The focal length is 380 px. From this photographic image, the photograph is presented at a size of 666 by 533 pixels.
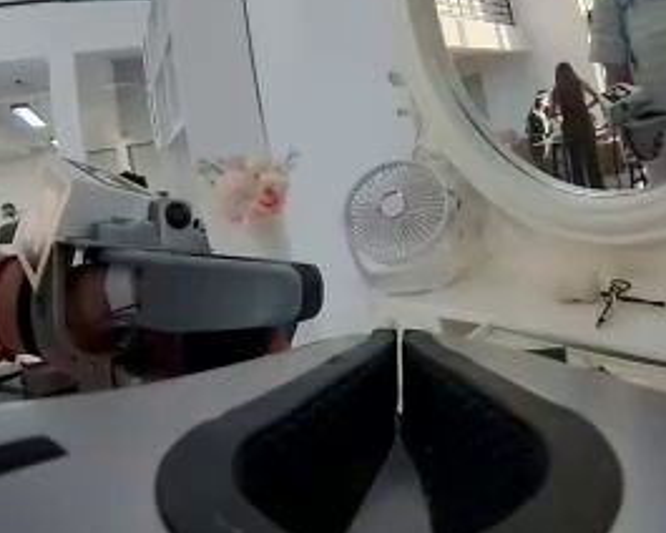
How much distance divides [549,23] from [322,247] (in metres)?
0.834

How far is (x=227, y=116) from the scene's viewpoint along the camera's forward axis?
114.0 centimetres

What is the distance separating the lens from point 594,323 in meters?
0.322

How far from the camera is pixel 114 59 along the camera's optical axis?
2964mm

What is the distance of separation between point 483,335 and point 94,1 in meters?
3.898

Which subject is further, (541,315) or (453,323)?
(453,323)

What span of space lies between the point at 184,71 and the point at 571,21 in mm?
1100

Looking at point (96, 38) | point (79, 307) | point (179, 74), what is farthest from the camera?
point (96, 38)

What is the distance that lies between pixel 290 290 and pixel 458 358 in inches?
3.18

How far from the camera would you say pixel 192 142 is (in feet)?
3.635

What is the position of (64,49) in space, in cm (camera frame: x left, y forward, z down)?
(235.1, 256.3, -161.8)

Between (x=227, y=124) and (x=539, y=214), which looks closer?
(x=539, y=214)

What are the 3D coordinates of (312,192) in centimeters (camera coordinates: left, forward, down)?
(5.7, 103.0, -19.8)

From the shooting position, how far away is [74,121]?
271.4 cm

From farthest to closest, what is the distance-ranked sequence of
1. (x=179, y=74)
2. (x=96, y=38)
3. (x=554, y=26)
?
(x=96, y=38) → (x=179, y=74) → (x=554, y=26)

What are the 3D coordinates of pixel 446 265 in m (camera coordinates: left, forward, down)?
(-0.154, 0.513, 0.002)

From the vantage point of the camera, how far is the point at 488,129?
47.7 centimetres

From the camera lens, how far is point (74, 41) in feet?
8.484

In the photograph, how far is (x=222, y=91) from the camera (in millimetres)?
1117

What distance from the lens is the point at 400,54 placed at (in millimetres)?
505

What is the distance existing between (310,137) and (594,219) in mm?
747

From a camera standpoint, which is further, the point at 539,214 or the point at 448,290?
the point at 448,290

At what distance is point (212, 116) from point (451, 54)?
864mm
